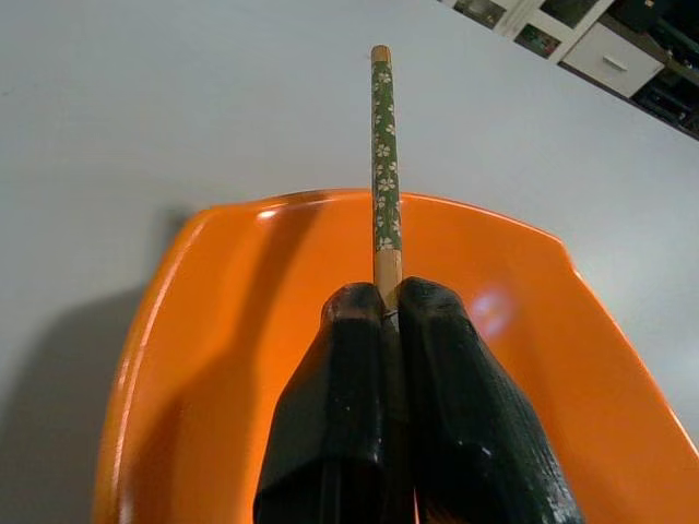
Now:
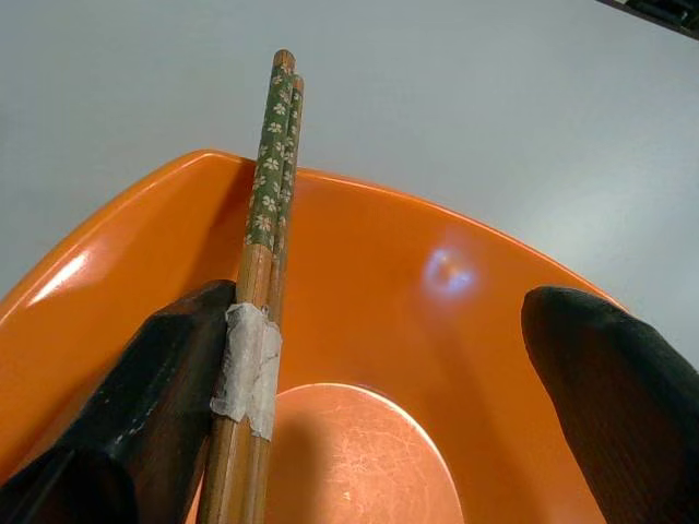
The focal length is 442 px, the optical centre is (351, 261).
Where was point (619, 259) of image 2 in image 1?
[664, 326]
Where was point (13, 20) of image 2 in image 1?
[197, 58]
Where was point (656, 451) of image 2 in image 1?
on the gripper
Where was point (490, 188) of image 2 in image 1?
hidden
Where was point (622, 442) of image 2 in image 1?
on the gripper
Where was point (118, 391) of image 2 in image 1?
on the gripper
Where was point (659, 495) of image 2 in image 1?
on the gripper
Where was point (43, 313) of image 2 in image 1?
moved
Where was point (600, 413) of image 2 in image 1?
on the gripper
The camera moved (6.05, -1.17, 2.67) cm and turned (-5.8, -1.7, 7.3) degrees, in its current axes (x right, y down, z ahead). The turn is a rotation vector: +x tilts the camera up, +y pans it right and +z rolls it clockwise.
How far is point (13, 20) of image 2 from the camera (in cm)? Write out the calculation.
In image 1: (197, 58)
Lens distortion: small
With the camera's turn undone = (197, 58) rotated by (5.8, 1.7, -7.3) degrees = (176, 26)
Disparity in x = 176 - 13 = 163 px
Pixels from centre = 176 - 351 = -175 px
Depth = (focal length × move right - pixels from centre × move ahead) / disparity = (442 × 6.05 - (-175) × 2.67) / 163 = (2674.1 - (-467.25)) / 163 = 3141.35 / 163 = 19.3 cm
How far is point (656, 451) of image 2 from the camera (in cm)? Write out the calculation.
In image 1: it moves with the camera, so can't triangulate
Estimated depth ≈ 6.2 cm
